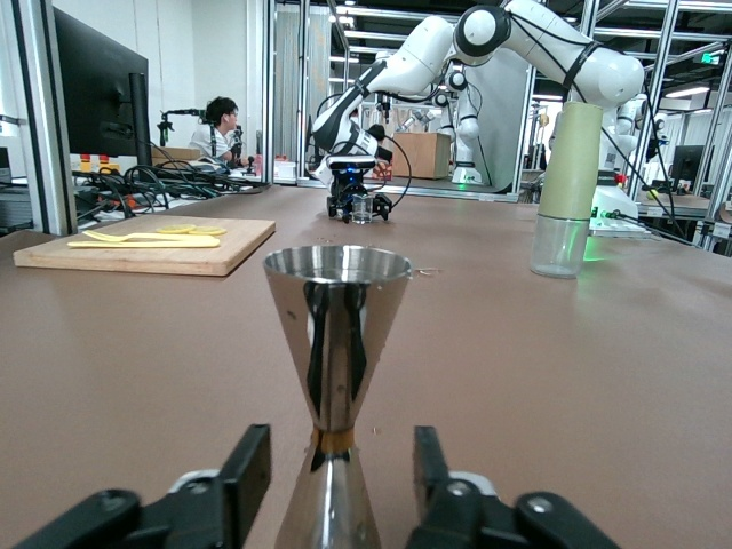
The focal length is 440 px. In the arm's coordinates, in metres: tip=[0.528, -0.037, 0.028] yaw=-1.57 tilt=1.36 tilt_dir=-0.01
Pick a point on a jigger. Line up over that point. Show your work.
Jigger: pixel (334, 342)
Going straight down, the gripper lands at: (339, 536)
Error right in the picture ~ -0.002 m
Error up in the picture ~ -0.030 m (measured in the arm's xy plane; from this camera angle, the point appears above the landing spot)
Picture right, in the arm's axes = (cos(yaw), sin(yaw)) = (cos(-1.57), sin(-1.57)) = (0.001, -1.000)
Picture up, in the arm's axes = (-sin(yaw), cos(yaw)) = (1.000, 0.001)
Move = error right * picture right + error up * picture up = -0.002 * (0.001, -1.000) + (-0.030) * (1.000, 0.001) = (-0.030, 0.002) m
Target = tip + move = (0.528, -0.037) + (-0.030, 0.002) = (0.498, -0.035) m
Length of the move = sqrt((-0.030)**2 + 0.002**2) = 0.030 m
Lined up to begin with (within 0.02 m)? 0.030 >= 0.02, so no
